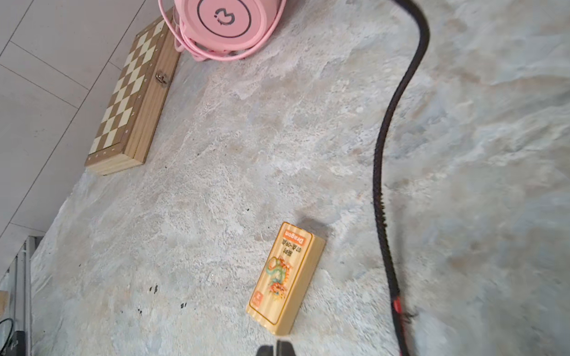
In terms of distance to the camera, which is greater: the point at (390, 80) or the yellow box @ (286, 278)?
point at (390, 80)
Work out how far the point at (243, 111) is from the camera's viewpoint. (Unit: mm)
309
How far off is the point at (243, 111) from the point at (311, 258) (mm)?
171
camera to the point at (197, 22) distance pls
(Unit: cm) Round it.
31
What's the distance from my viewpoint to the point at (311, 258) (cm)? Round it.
19
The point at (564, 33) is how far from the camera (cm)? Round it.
16
